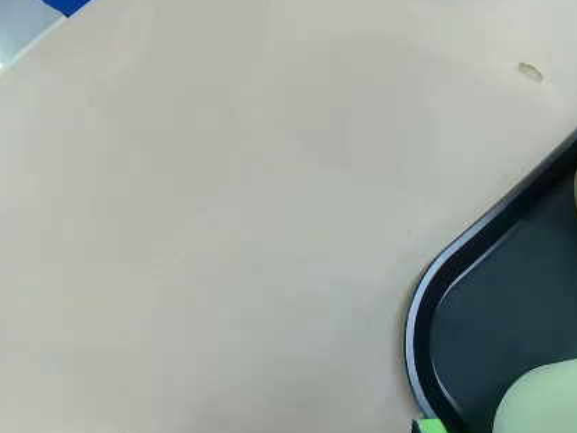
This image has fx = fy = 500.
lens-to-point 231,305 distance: 242 millimetres.
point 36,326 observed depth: 248 millimetres.
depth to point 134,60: 290 millimetres.
